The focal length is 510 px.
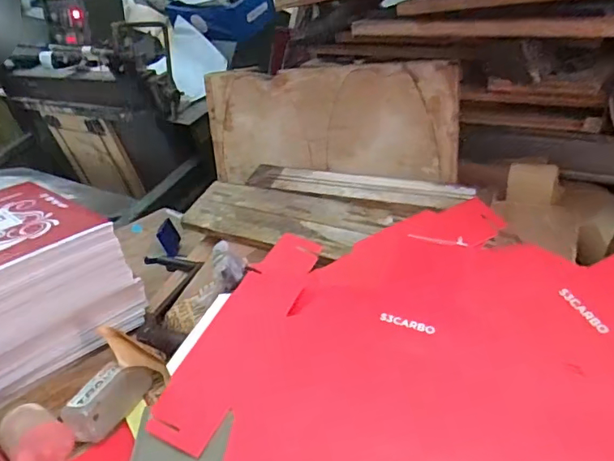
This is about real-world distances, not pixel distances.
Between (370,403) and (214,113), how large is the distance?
2.015ft

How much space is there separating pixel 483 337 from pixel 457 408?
0.292 ft

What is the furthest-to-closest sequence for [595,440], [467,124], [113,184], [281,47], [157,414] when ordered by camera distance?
[113,184], [281,47], [467,124], [157,414], [595,440]

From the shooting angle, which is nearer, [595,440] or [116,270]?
[595,440]

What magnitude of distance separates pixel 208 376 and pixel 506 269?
0.376 metres

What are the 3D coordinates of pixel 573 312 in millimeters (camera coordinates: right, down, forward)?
(295, 90, 585)

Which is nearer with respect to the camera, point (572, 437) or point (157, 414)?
point (572, 437)

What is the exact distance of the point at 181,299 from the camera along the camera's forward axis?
717 mm

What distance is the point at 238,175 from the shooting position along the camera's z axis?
969 millimetres

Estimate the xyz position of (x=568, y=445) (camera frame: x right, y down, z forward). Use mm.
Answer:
(243, 200, 491)

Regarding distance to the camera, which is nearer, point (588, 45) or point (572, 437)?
point (572, 437)

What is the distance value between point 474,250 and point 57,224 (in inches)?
22.34

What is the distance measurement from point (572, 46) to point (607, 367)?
16.34 inches

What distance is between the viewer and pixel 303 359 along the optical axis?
0.607 meters

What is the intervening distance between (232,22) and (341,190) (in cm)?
65.2

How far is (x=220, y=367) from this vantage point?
0.593m

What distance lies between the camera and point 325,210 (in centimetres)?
78.8

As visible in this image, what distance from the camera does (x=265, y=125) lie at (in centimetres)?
91.0

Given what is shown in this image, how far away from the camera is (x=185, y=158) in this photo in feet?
4.204

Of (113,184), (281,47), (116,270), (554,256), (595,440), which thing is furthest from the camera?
(113,184)

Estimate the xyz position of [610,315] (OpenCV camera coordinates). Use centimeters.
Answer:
(32.7, 9.2, 57.3)

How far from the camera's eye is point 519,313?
0.592 m

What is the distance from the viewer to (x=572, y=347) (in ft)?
1.836
